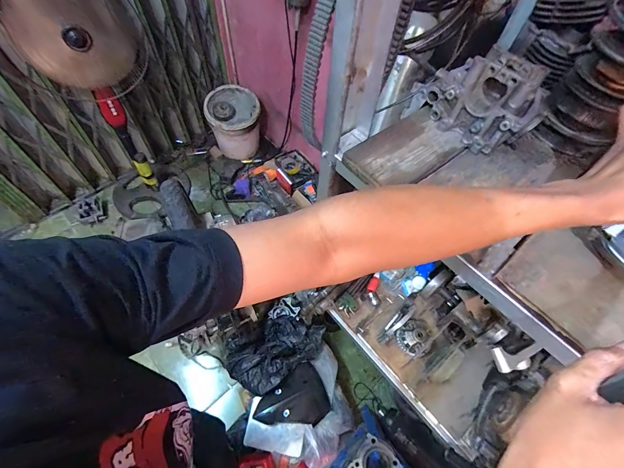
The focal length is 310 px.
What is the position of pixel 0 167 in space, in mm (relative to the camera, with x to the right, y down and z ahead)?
(-1410, -303, 1391)

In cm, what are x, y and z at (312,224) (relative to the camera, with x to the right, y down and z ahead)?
(0.0, -0.8, 26.5)

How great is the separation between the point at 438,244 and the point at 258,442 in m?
1.056

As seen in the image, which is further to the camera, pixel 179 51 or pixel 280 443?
pixel 179 51

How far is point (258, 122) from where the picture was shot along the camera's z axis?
62.90 inches

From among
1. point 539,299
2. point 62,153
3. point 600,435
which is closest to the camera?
point 600,435

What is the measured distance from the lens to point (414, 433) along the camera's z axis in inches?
43.24

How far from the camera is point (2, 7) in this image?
1.067 meters

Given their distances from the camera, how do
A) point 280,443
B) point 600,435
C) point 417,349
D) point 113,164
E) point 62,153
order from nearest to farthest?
point 600,435
point 417,349
point 280,443
point 62,153
point 113,164

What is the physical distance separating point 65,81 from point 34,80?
0.145 metres

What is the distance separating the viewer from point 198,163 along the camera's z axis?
1.897 meters

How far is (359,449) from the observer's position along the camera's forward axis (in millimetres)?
727

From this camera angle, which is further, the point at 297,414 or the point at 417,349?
the point at 297,414

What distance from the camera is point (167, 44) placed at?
5.211 feet

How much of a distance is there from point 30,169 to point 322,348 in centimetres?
161.4

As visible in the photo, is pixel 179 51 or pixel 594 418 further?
pixel 179 51

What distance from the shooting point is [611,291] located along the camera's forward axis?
1.240 ft

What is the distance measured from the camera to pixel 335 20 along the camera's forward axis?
343mm

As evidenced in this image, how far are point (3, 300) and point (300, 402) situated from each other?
1.120 metres

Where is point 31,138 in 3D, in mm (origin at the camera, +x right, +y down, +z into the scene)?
(-1337, -456, 1463)

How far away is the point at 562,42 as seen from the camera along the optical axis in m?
0.551

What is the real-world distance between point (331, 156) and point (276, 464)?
3.426 ft

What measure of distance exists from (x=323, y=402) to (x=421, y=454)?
0.372 metres
